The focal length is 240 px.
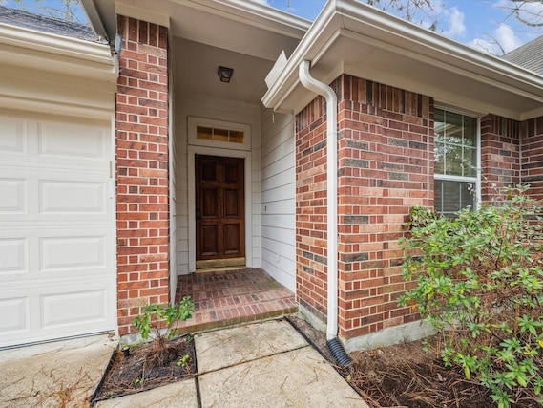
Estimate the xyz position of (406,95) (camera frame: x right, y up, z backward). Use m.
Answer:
(1.25, 1.01, -2.15)

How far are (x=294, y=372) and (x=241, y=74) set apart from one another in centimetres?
332

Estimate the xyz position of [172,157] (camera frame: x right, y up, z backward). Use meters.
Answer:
(-1.03, 0.49, -2.53)

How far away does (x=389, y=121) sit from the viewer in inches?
82.0

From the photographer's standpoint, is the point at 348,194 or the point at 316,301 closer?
the point at 348,194

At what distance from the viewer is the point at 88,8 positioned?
2.23 meters

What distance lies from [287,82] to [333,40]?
64cm

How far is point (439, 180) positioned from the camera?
242cm

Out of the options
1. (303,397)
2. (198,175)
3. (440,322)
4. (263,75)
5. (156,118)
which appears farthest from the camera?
(198,175)

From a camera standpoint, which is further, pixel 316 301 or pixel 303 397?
pixel 316 301

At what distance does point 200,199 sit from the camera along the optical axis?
13.4ft

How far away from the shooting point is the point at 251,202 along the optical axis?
164 inches

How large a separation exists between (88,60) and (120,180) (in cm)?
89

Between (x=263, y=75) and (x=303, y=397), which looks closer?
(x=303, y=397)

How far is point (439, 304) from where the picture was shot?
1.77m

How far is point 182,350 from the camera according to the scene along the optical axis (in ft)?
6.48

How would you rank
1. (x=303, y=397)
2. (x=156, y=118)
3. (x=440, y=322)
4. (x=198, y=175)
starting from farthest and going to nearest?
1. (x=198, y=175)
2. (x=156, y=118)
3. (x=440, y=322)
4. (x=303, y=397)

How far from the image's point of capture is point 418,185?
2177 mm

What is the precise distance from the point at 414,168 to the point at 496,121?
143cm

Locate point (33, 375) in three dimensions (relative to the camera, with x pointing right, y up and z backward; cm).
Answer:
(-163, -118, -172)

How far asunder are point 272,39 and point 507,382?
119 inches

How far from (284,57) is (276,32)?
0.25m

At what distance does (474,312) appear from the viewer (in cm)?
158
